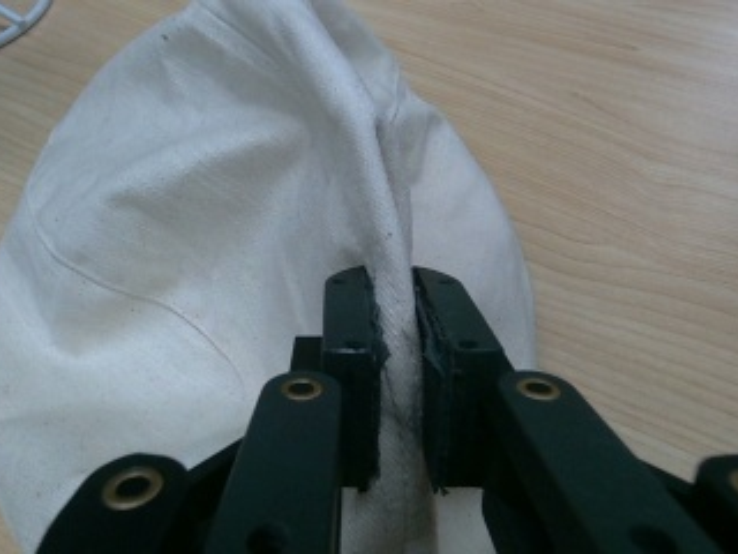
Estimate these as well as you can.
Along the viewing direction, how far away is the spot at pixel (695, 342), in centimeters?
19.5 cm
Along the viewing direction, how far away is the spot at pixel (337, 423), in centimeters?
6.3 cm
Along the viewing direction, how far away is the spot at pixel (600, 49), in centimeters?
29.5 cm
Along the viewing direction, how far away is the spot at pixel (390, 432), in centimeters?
8.9 cm
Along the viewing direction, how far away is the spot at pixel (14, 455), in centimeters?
14.5 cm
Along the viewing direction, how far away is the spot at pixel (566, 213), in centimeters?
22.7 cm
